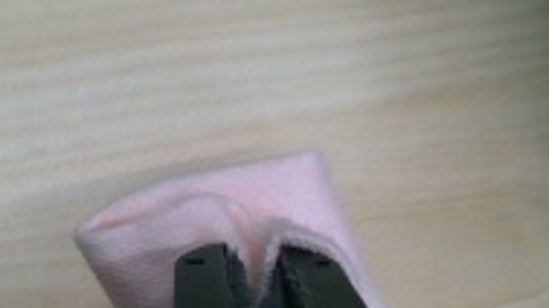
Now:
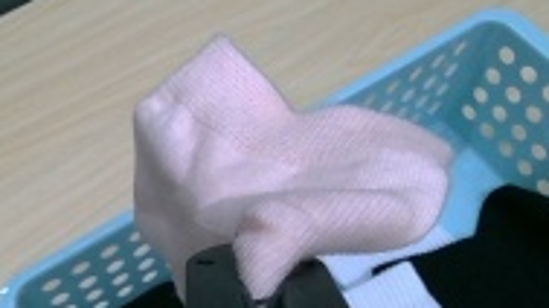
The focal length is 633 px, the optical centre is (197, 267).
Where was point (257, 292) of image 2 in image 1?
moved
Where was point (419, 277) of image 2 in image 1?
out of view
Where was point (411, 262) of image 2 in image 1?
out of view
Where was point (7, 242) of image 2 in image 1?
out of view
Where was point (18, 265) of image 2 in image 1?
out of view
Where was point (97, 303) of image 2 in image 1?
out of view
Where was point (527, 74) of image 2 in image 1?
out of view
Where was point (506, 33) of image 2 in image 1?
out of view
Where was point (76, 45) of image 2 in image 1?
out of view
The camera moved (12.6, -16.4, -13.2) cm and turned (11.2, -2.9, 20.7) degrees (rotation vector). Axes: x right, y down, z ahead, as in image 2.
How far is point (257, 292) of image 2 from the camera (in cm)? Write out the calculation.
In image 1: it moved, so can't triangulate
Depth by eye ~ 10.4 cm
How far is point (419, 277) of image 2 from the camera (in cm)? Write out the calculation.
In image 1: out of view, so can't triangulate
Depth by eye ~ 32.3 cm
